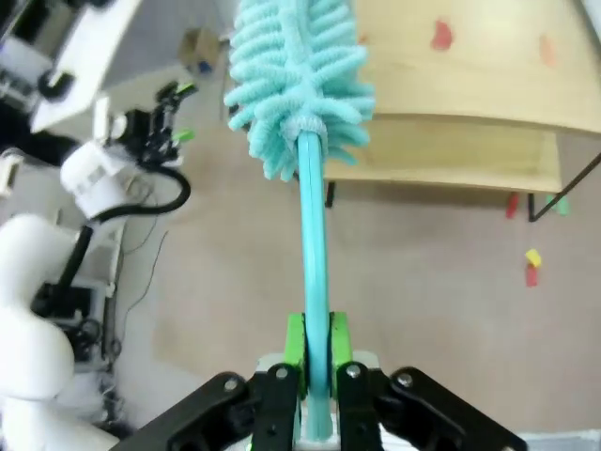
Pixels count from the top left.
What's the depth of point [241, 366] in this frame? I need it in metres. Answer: Roughly 0.688m.
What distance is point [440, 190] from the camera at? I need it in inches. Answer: Roughly 22.8in.
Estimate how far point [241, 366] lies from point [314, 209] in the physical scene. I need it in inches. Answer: Roughly 24.9in.
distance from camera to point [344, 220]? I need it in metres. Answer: Roughly 0.648m.
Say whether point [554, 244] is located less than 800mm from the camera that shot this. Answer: Yes.
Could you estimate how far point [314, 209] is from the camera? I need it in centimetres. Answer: Roughly 13.8cm.
